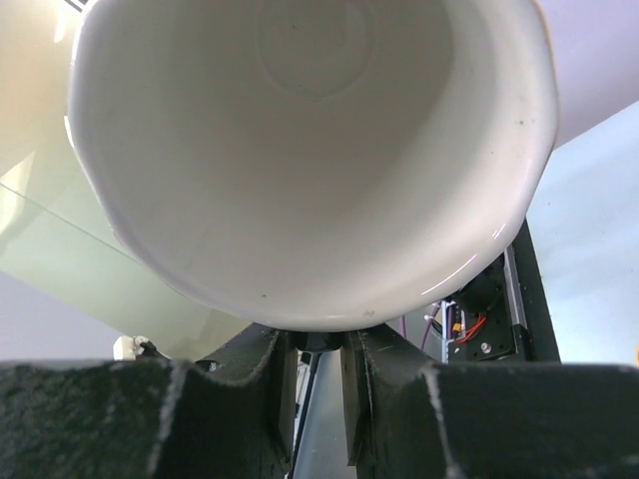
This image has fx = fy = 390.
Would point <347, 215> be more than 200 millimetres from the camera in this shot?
No

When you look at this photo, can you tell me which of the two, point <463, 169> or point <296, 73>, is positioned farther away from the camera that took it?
Point <296, 73>

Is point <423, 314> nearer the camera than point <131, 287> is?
Yes

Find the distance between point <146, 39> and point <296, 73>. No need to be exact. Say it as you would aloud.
Fifty-five millimetres

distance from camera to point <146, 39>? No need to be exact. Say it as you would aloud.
Eighty-eight millimetres

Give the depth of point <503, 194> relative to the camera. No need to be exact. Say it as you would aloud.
Eighty-seven millimetres

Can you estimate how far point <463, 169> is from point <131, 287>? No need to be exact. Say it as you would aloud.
One thousand two hundred eighty-three millimetres

